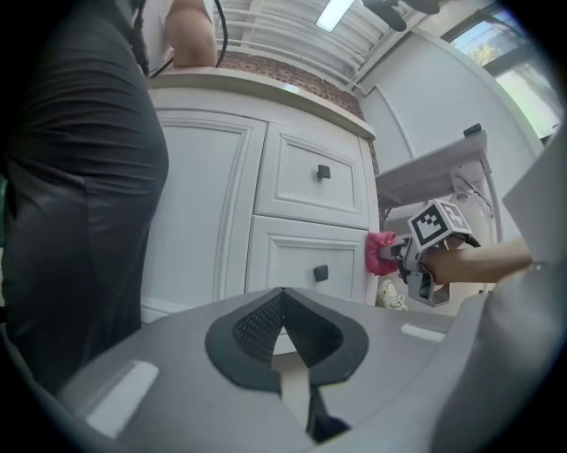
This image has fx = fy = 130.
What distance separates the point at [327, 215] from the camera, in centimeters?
Roughly 27.9 cm
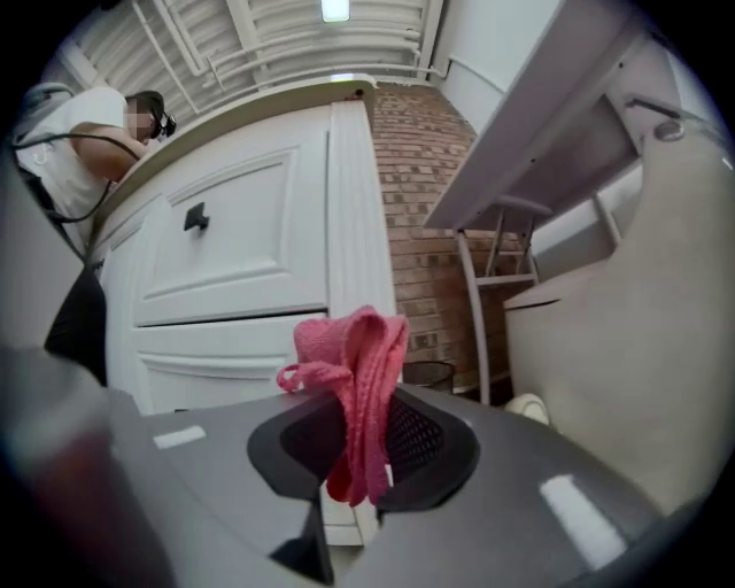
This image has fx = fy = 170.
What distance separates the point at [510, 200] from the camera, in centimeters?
Roughly 39.8 cm
